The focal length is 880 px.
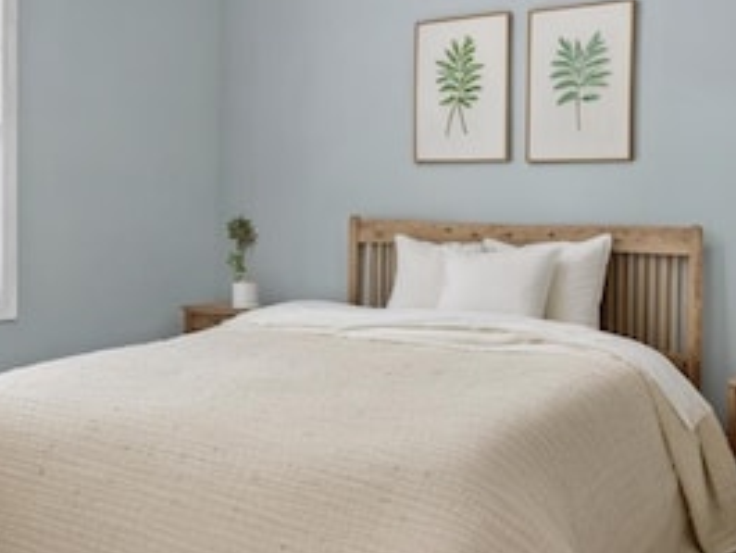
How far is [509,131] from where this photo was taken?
3.93 meters

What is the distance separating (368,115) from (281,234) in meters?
0.83

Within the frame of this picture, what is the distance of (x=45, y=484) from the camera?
2399mm

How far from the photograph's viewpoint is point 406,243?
3.96m

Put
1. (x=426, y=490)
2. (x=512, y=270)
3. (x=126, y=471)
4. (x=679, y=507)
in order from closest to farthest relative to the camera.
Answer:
(x=426, y=490), (x=126, y=471), (x=679, y=507), (x=512, y=270)

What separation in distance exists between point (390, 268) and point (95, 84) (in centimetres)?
167

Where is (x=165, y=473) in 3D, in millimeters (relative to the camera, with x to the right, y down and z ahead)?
(-459, 452, 2185)

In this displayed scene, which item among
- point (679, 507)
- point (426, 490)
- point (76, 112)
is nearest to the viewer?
point (426, 490)

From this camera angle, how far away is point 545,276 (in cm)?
341

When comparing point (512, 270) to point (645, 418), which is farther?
point (512, 270)

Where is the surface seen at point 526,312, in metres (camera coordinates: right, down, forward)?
(0.62, 0.14, 3.37)

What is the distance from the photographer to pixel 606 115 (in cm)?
361

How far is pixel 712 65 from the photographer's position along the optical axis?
3334mm

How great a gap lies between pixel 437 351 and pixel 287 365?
19.9 inches

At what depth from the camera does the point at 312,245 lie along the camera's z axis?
468cm

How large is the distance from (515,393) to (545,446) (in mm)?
254

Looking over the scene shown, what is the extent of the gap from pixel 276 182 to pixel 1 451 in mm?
2534

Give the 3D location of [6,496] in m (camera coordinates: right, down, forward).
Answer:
(-0.91, 0.55, 2.47)

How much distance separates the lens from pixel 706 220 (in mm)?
3398

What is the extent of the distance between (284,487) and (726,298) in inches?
84.1

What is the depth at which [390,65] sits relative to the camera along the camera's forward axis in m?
4.32

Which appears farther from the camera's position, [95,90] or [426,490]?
[95,90]

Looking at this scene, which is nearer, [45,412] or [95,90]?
[45,412]
